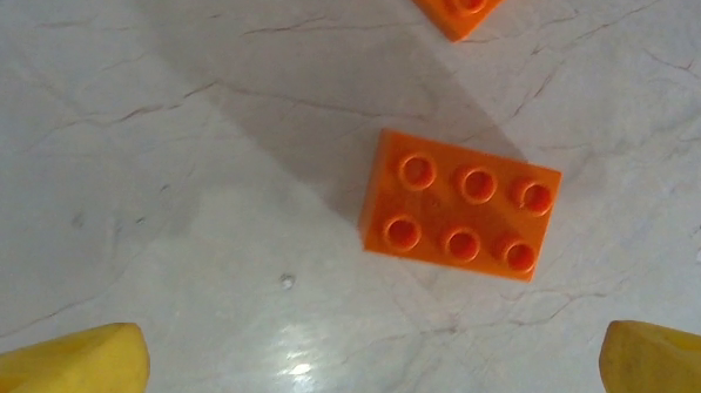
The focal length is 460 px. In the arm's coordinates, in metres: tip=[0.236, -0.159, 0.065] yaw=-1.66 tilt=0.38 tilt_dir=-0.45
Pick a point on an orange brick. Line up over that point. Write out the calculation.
Orange brick: at (444, 204)
Where the gripper would land: (349, 275)
Offset right in the image ≈ 0.023 m
Offset up in the image ≈ 0.024 m
Image right, in the arm's axes = (cos(yaw), sin(yaw)) = (cos(-1.66), sin(-1.66)) = (-0.089, -0.996)
Image up, in the arm's axes = (-sin(yaw), cos(yaw)) = (0.996, -0.089)
Move = offset right × image right + offset up × image up = 0.023 × (-0.089, -0.996) + 0.024 × (0.996, -0.089) = (0.022, -0.025) m
Target = tip + move = (0.236, -0.159) + (0.022, -0.025) = (0.258, -0.184) m
Length of the move = √(0.022² + (-0.025)²) = 0.033 m
Already lined up (within 0.02 m)? 0.033 ≥ 0.02, so no
